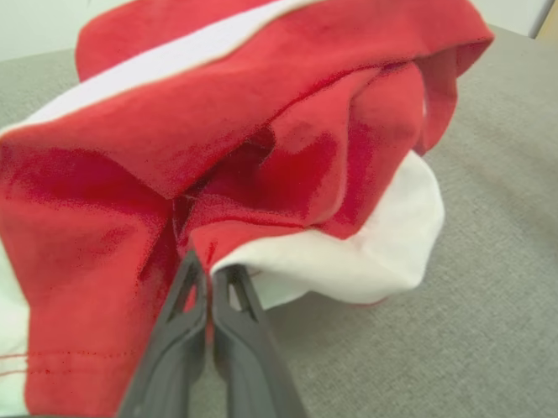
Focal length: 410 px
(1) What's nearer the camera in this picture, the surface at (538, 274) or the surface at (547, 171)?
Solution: The surface at (538, 274).
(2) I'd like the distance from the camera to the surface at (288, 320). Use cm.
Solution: 14.8 cm.
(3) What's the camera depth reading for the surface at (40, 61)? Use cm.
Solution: 28.3 cm.
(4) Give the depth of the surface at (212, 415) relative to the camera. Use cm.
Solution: 11.7 cm.
